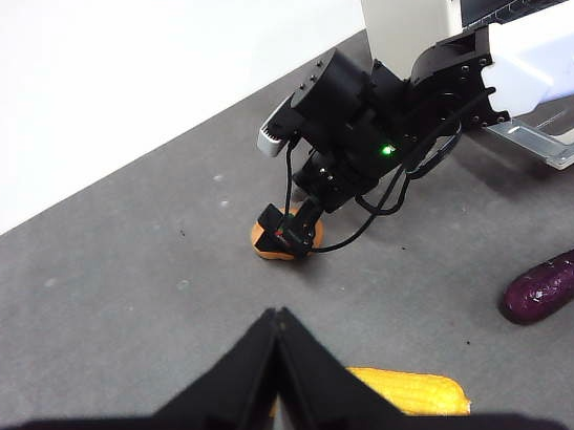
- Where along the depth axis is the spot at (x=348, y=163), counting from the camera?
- Estimated at 43.5 cm.
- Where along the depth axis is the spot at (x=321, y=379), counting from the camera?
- Estimated at 8.8 cm.
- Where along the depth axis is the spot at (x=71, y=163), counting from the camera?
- Estimated at 84.6 cm.
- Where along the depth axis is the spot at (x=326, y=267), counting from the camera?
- Estimated at 56.3 cm.
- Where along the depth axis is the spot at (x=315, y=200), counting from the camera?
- Estimated at 48.9 cm.
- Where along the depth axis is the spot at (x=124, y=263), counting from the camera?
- Estimated at 68.6 cm.
